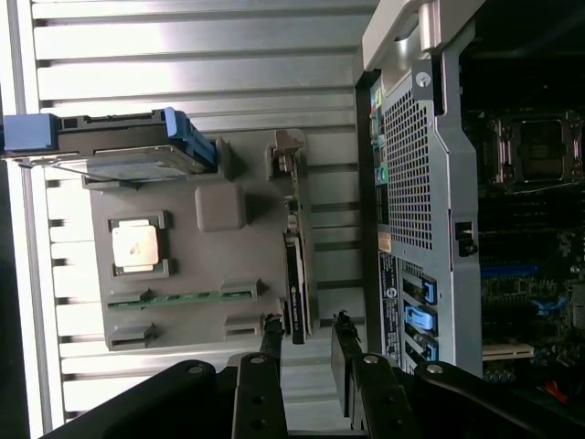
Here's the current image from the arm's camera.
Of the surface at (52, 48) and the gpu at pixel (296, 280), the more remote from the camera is the surface at (52, 48).
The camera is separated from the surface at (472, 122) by 0.35 meters.
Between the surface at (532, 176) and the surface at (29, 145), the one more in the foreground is the surface at (29, 145).
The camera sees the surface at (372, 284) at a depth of 0.36 meters.
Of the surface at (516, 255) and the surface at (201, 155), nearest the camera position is the surface at (201, 155).
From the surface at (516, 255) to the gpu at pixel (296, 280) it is 0.23 meters.
